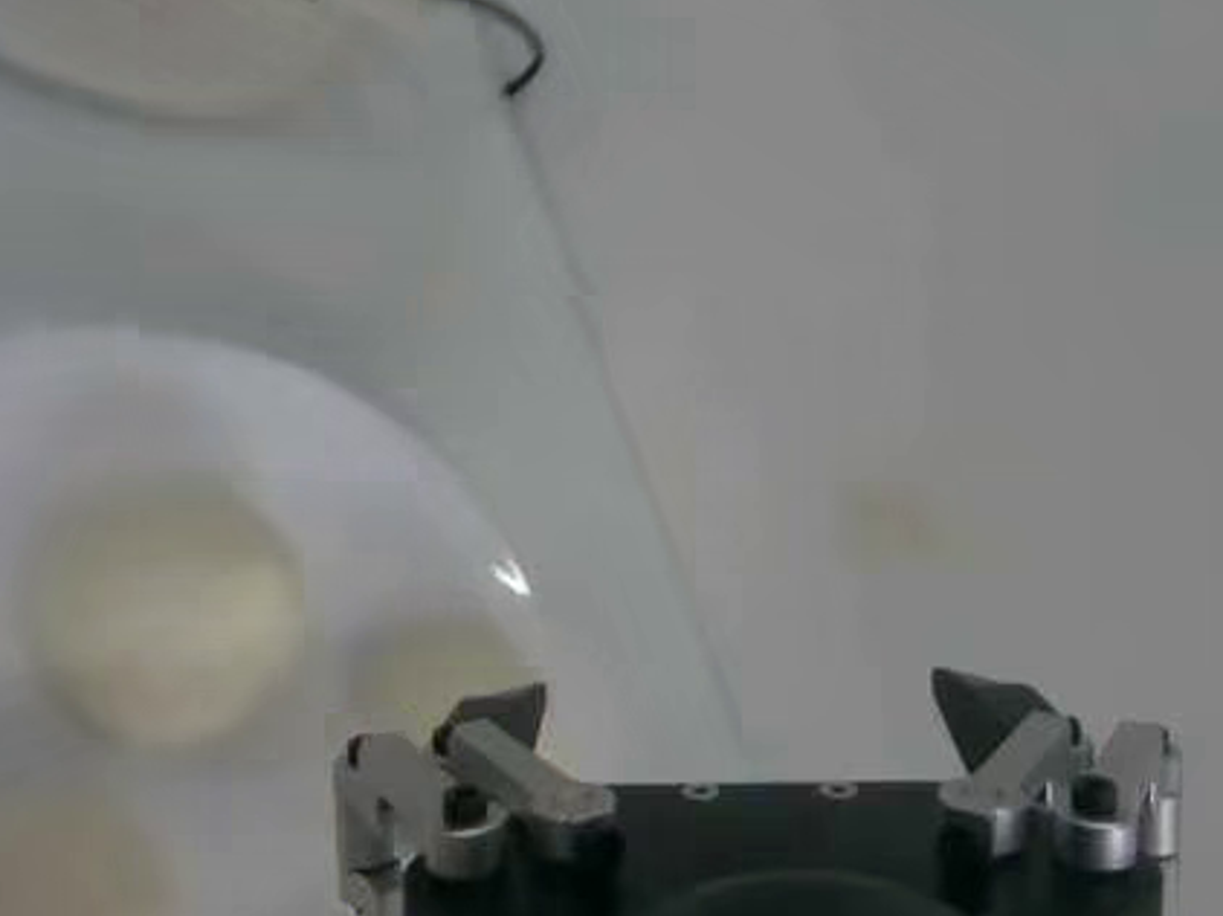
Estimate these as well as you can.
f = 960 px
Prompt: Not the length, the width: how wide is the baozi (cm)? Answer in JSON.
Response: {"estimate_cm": 8.3}

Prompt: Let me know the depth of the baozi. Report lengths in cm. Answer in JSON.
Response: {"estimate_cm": 30.1}

